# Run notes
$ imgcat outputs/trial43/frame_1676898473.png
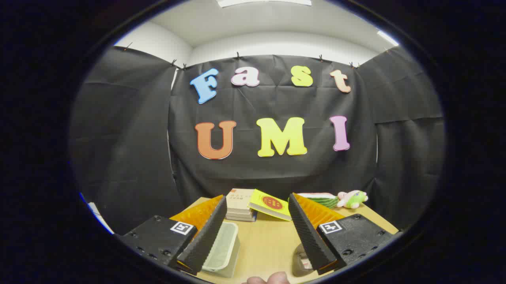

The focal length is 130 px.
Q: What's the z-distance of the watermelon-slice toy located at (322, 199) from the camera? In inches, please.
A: 23.0
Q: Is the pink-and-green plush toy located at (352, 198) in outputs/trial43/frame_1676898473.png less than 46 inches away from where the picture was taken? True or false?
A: True.
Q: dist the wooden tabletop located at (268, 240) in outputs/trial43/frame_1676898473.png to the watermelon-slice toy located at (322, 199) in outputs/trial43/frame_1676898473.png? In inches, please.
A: 14.6
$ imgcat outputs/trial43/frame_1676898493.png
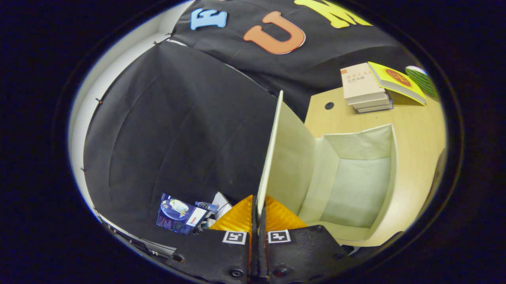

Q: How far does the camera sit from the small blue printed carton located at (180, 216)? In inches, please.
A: 24.5
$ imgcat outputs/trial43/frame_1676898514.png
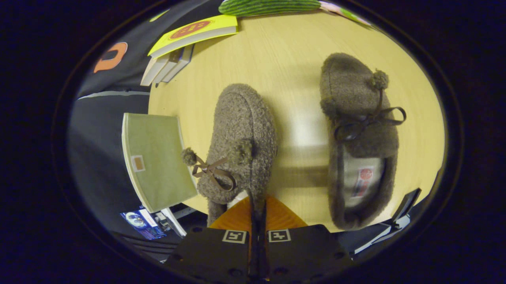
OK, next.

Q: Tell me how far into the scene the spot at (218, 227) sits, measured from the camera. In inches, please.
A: 3.0
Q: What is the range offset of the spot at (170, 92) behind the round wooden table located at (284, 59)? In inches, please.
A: 7.2
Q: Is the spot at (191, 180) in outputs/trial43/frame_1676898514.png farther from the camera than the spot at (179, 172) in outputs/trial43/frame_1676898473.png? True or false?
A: False.
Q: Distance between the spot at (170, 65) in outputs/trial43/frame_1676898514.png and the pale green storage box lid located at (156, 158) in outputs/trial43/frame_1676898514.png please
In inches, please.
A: 13.4
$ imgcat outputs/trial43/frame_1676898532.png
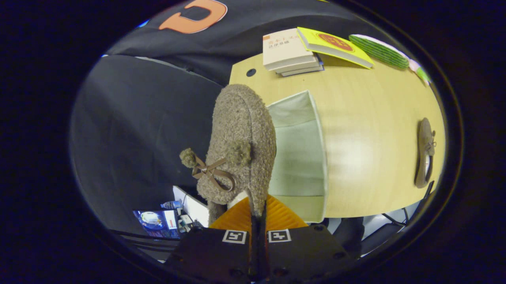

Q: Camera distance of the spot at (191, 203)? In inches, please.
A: 27.7
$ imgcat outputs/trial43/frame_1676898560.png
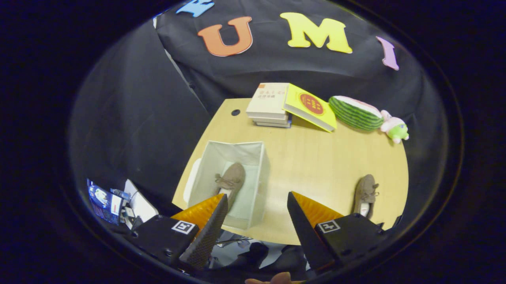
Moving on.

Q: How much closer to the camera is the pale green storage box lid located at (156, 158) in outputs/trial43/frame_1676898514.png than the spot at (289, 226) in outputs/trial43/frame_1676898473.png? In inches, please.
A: 12.0
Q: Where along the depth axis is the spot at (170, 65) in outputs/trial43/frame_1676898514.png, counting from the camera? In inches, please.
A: 10.4
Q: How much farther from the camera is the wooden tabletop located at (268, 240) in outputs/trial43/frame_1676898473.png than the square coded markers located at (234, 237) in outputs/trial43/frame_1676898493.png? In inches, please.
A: 14.2
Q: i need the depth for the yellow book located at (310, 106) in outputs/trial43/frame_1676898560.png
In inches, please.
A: 19.6
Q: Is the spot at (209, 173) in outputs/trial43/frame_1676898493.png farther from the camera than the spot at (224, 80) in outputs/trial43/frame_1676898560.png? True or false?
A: True.
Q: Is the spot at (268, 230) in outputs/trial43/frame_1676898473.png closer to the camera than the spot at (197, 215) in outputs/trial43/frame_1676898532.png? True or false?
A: True.
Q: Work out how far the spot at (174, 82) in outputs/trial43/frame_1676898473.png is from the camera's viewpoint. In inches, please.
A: 40.2
